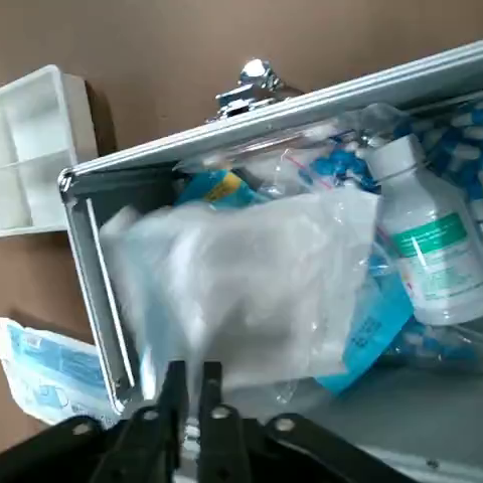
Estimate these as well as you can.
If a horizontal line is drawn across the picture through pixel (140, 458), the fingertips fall above it.
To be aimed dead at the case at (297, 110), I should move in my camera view up.
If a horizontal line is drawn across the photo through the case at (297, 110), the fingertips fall below it.
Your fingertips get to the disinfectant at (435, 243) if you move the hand 12 centimetres to the right, 5 centimetres up and 4 centimetres forward.
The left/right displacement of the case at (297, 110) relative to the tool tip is 4 centimetres to the right.
